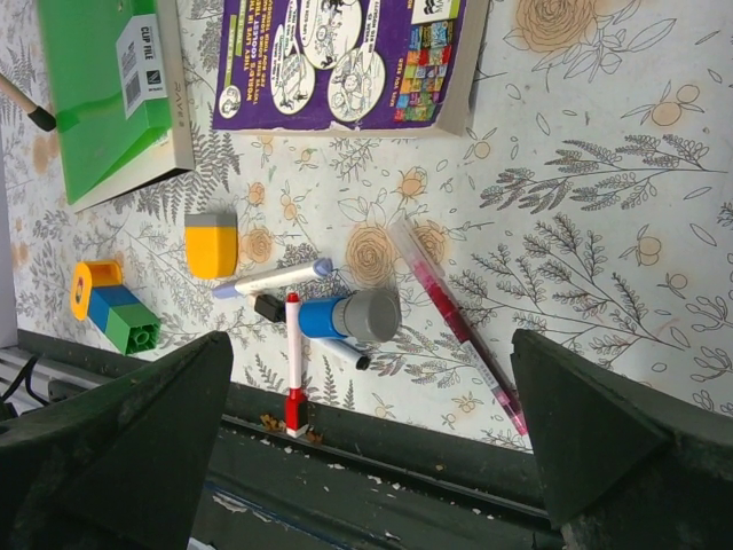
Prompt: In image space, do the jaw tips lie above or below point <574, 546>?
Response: Above.

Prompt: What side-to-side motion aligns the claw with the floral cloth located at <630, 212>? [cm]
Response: Right: 12 cm.

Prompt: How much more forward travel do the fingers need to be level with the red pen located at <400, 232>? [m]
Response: 0.13 m.

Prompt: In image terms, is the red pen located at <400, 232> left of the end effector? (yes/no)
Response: No.

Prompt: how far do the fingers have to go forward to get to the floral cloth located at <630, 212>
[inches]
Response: 4 in.

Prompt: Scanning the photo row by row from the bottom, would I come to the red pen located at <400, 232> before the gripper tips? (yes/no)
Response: No.

